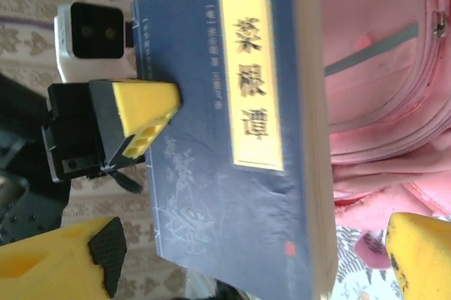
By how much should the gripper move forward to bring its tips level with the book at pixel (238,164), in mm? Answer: 65 mm
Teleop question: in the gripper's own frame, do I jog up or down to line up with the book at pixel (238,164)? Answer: Down
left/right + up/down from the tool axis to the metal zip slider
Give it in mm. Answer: Right: 121 mm, then up: 40 mm
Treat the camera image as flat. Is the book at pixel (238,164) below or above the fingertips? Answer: Above
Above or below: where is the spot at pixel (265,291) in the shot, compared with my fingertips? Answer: Below
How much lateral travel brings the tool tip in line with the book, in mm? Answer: Left: 7 mm
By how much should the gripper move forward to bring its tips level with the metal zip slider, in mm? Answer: 126 mm
